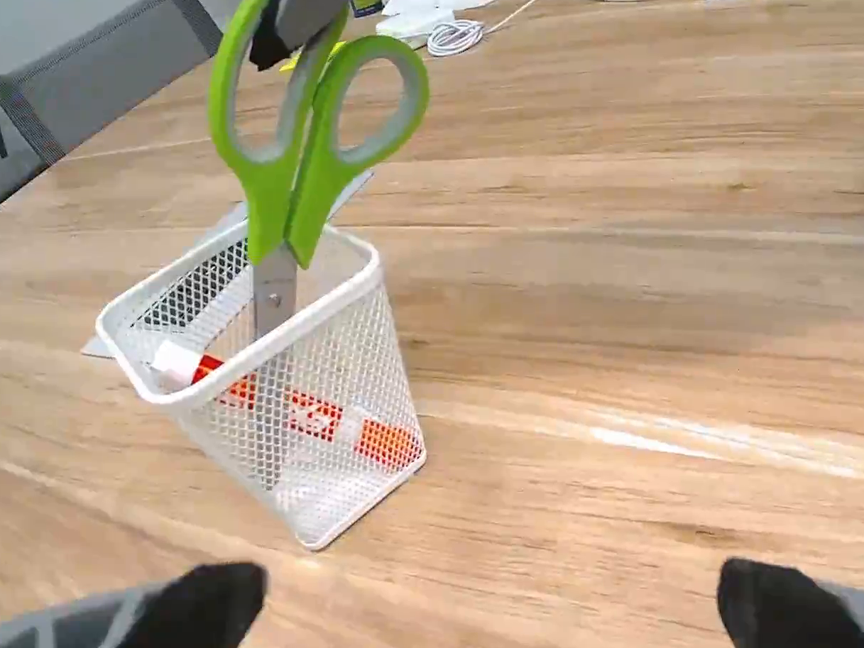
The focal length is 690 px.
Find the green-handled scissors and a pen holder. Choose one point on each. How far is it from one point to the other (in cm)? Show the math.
Green-handled scissors: at (295, 176), depth: about 24.5 cm
Pen holder: at (307, 416), depth: about 25.7 cm
Offset in the image plane: about 8.7 cm
Depth offset = 25.7 - 24.5 = 1.2 cm
Total distance = sqrt(offset in the image plane^2 + depth offset^2) = sqrt(8.7^2 + 1.2^2) = 8.8 cm
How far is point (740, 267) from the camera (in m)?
0.371
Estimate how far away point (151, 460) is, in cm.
37.3
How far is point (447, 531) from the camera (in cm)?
29.2
